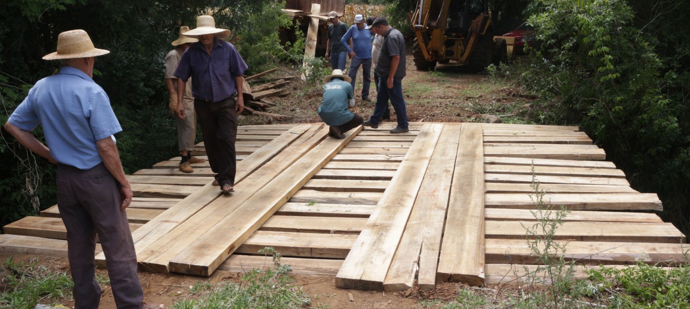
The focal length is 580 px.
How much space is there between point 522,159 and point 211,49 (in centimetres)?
334

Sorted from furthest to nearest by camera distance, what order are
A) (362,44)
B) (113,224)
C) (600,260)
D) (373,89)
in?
(373,89), (362,44), (600,260), (113,224)

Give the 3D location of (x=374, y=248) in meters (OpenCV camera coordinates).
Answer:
(0.18, 0.59, 3.65)

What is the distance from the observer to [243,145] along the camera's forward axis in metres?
6.91

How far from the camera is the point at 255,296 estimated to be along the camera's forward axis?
3148 mm

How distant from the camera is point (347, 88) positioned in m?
7.02

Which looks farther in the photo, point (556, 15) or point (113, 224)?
point (556, 15)

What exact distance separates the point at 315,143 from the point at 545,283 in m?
3.98

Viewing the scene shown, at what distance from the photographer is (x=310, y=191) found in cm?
514

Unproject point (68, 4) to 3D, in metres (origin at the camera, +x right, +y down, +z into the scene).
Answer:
(-2.96, -1.61, 6.20)

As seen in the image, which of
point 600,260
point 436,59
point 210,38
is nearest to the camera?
point 600,260

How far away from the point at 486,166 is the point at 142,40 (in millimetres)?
4877

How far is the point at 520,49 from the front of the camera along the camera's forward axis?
17.2 metres

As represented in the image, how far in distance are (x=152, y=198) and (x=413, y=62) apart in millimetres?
13621

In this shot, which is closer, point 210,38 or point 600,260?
point 600,260

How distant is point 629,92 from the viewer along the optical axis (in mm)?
6949

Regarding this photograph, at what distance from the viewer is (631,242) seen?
3902 millimetres

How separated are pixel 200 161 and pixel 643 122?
520 centimetres

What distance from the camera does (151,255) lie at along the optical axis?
12.1 ft

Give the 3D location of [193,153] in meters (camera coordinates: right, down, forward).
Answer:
(-1.76, -0.01, 6.73)

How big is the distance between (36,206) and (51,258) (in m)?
1.94

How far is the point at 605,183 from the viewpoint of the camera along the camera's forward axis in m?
5.17

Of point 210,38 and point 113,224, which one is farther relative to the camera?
point 210,38
